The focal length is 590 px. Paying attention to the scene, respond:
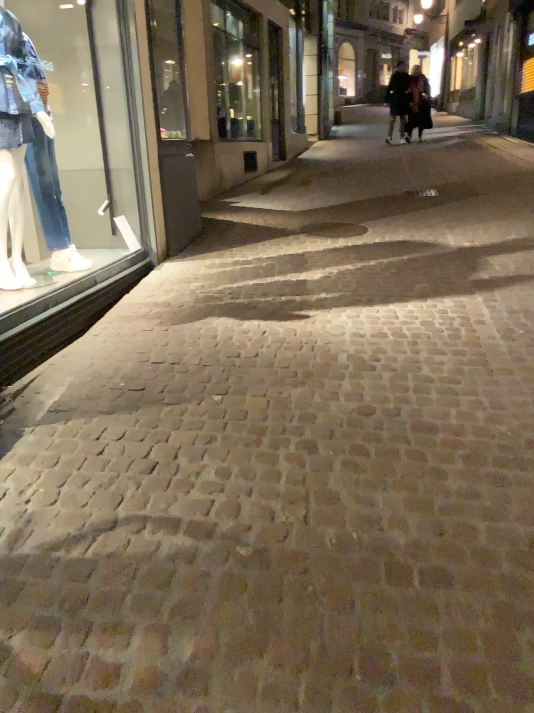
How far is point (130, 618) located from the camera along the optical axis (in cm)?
161

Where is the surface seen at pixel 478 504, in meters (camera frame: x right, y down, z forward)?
(0.73, 0.53, 2.02)

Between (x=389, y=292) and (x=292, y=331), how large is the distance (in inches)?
39.1

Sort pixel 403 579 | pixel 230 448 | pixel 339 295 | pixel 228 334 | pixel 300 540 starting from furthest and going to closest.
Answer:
pixel 339 295 → pixel 228 334 → pixel 230 448 → pixel 300 540 → pixel 403 579

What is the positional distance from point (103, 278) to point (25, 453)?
2029 mm

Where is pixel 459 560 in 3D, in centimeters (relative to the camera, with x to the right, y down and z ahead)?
(58, 64, 177)

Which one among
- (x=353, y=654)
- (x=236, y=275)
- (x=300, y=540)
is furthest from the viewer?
(x=236, y=275)

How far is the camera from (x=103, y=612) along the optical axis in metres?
1.63

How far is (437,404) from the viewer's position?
266cm

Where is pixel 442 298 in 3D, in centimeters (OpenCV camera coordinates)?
(119, -34, 398)

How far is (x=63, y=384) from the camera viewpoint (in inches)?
117

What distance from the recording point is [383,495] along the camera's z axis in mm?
2074

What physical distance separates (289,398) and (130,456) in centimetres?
79

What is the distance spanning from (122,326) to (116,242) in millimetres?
1441

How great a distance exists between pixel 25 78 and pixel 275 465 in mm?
2687

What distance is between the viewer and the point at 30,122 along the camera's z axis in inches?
136

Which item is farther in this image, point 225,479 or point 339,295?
point 339,295

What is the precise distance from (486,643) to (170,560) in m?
0.92

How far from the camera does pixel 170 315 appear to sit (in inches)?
151

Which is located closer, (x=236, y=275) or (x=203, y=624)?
(x=203, y=624)

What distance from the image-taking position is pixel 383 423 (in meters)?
2.52

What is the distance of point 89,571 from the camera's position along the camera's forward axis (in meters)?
1.77

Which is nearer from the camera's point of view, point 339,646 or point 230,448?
point 339,646
